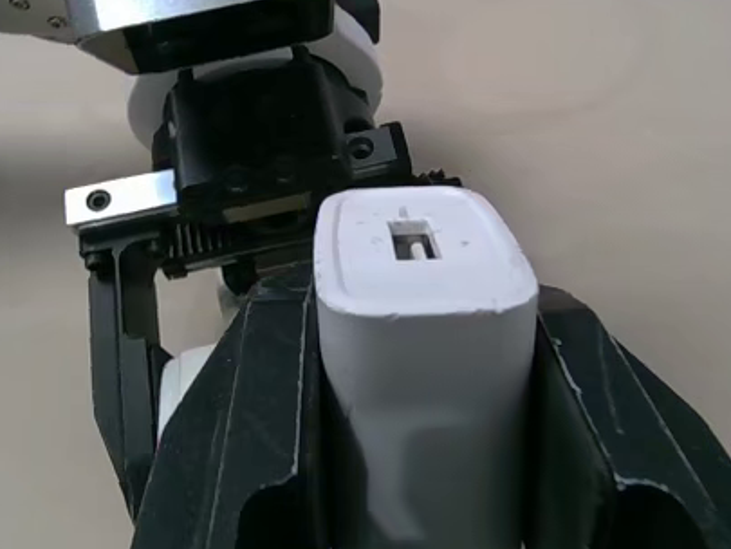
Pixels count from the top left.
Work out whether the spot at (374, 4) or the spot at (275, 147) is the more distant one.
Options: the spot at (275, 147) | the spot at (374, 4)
the spot at (374, 4)

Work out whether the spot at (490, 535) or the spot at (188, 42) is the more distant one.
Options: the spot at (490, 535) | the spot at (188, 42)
the spot at (188, 42)

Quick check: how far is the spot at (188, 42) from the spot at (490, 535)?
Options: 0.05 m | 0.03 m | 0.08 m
0.08 m

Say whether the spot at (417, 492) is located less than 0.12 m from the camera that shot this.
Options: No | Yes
Yes

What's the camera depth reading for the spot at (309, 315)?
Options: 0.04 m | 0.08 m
0.08 m

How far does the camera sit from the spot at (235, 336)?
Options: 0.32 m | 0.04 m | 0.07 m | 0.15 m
0.07 m

